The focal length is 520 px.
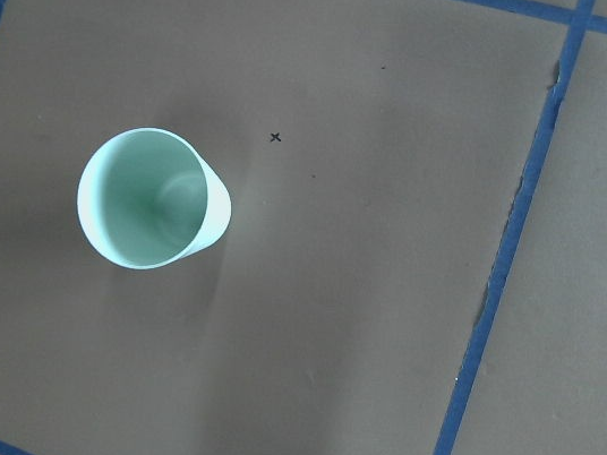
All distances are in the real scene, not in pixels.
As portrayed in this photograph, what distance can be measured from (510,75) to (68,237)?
321 millimetres

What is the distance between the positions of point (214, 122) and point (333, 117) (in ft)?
0.271

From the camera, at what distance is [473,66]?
344mm

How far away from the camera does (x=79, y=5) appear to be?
14.92 inches

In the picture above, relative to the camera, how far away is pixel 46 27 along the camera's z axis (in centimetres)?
38.1

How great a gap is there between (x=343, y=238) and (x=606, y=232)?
16.1 cm

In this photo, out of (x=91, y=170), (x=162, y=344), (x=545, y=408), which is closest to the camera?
(x=91, y=170)

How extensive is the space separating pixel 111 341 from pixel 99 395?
40 millimetres

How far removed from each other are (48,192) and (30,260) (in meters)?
0.052

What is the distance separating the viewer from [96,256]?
37.0 cm

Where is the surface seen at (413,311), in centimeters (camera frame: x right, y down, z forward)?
(7.1, 5.5, 34.2)

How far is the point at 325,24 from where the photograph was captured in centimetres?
35.7

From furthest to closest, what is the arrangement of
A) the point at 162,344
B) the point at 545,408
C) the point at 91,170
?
the point at 162,344 → the point at 545,408 → the point at 91,170

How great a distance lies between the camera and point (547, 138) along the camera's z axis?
0.337 metres

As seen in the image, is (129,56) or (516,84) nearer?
(516,84)

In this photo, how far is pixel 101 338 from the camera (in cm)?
36.7

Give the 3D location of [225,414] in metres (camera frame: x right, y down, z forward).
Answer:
(-0.053, 0.128, 0.354)

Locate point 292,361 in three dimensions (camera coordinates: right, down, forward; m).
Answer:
(-0.007, 0.090, 0.350)

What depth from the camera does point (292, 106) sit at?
357 mm

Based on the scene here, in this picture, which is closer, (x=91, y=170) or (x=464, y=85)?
(x=91, y=170)

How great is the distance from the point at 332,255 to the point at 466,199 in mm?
93

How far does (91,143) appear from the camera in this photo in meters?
0.374

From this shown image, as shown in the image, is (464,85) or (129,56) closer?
(464,85)
